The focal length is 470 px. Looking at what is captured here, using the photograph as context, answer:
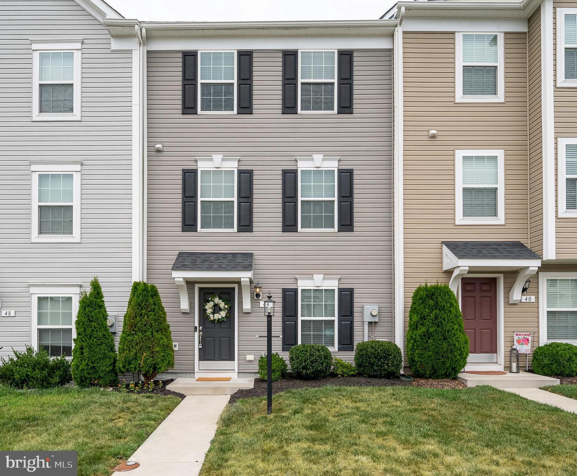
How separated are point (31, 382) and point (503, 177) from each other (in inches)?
385

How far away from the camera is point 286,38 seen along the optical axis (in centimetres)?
991

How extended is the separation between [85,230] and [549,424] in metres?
8.68

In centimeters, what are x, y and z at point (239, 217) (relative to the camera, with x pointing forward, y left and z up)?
(979, 101, 43)

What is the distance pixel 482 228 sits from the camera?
959 cm

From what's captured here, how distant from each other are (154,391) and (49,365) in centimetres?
201

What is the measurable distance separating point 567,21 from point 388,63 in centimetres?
343

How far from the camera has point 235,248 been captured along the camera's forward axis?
32.1 ft

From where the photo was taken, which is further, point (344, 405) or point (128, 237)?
point (128, 237)

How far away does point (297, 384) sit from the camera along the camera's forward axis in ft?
28.2

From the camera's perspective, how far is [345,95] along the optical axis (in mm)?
9891

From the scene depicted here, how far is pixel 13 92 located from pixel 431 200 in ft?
29.0

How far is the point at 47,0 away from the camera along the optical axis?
9719mm

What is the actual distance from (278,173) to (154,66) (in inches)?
136

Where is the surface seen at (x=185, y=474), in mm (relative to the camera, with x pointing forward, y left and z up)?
(4895, 1073, -2451)

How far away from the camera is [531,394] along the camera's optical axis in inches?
318

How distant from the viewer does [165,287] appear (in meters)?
9.73

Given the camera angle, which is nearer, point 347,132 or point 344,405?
point 344,405

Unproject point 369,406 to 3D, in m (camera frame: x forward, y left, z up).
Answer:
(7.05, -1.21, -2.51)

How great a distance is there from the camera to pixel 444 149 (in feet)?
31.7
